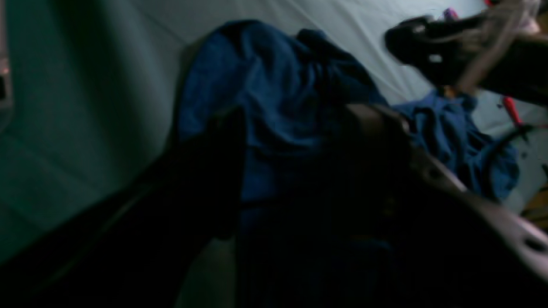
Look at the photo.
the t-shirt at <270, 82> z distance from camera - 11.8 in
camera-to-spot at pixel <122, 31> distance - 9.4 in
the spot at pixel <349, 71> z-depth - 13.8 in
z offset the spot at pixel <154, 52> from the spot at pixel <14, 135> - 2.6 in
